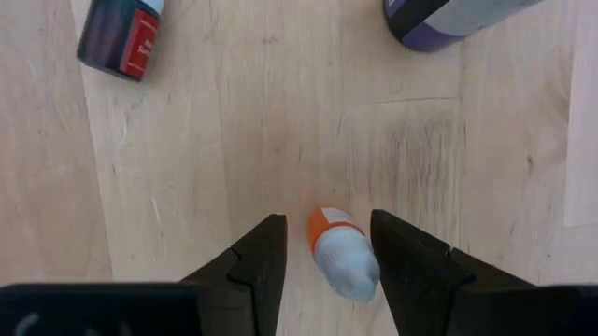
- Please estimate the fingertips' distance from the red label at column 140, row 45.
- 3.3 in
